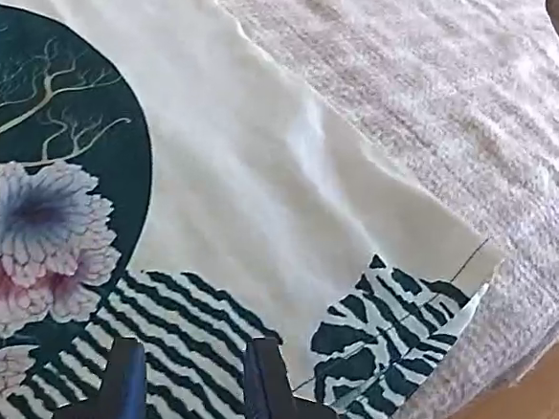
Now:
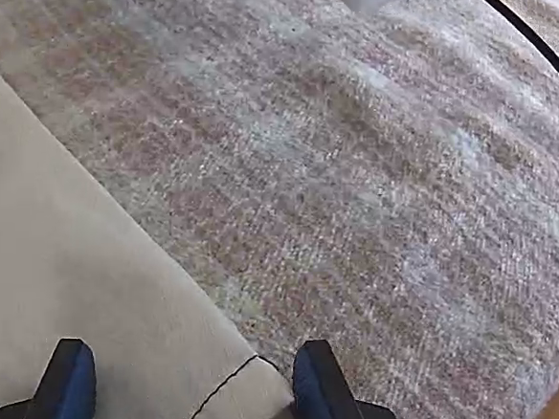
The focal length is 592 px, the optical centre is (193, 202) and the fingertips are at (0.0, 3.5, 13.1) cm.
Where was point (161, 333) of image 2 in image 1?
[443, 229]
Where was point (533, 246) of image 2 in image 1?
out of view
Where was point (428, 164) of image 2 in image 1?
[527, 179]
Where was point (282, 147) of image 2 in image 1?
[459, 157]
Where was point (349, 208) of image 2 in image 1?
[494, 193]
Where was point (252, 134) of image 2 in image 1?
[443, 147]
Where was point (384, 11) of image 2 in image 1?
[495, 87]
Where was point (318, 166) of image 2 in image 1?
[476, 170]
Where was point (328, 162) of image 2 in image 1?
[480, 168]
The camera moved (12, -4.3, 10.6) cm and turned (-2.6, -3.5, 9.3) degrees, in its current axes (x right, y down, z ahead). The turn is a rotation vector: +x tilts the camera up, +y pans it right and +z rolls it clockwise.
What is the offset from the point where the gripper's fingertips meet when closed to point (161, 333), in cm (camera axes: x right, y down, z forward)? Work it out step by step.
Same point in image 1: (443, 229)
Lens distortion: too large to triangulate
Depth by eye: about 12.0 cm
Right of the camera = (x - centre x) * depth / focal length = (161 - 193) * 12.0 / 592 = -0.6 cm
Down from the camera = (y - centre y) * depth / focal length = (333 - 202) * 12.0 / 592 = 2.7 cm
From the fingertips = (right, down, depth) - fingertips = (-0.6, 2.7, 12.0) - (0.0, 3.5, 13.1) = (-0.6, -0.8, -1.1) cm
Between the fingers? maybe
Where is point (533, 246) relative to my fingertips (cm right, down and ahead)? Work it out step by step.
Same point in image 1: out of view, so can't triangulate
Depth by eye: about 14.2 cm
Right of the camera: about 9.3 cm
Down from the camera: about 1.2 cm
From the fingertips = (right, down, depth) - fingertips = (9.3, 1.2, 14.2) - (0.0, 3.5, 13.1) = (9.3, -2.3, 1.1) cm
Between the fingers? no
